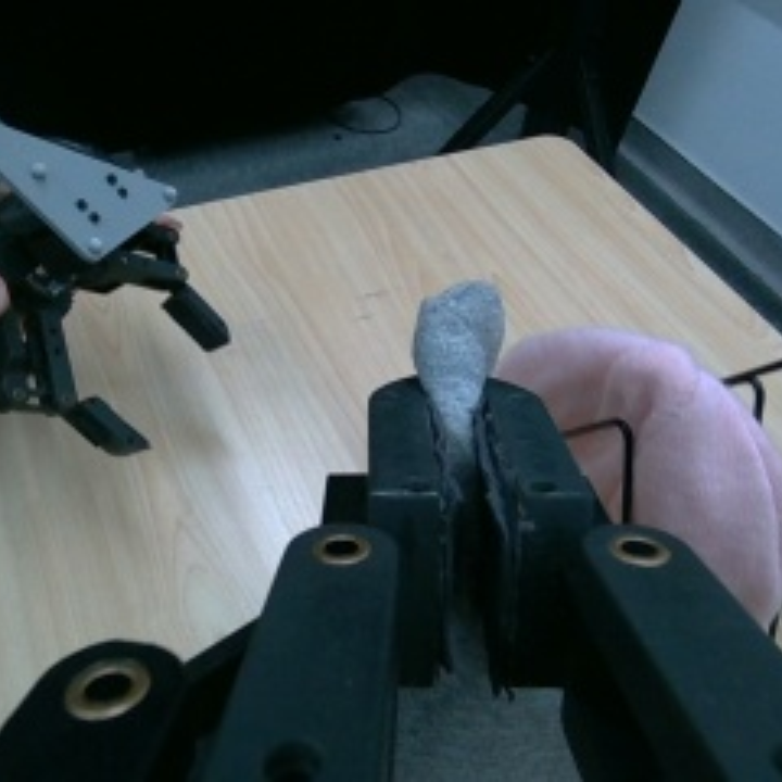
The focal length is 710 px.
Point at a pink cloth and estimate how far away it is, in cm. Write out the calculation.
Position in the image: (715, 493)
Endpoints: (633, 492), (732, 392)
Size in the image = √((732 - 633)² + (492 - 392)²) = 141 px
True size ≈ 4.7 cm
Distance = focal length × true size / size in the image = 710 × 4.7 / 141 = 23.7 cm
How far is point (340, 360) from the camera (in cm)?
49.3
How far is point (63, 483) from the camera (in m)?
0.412
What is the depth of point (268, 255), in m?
0.556
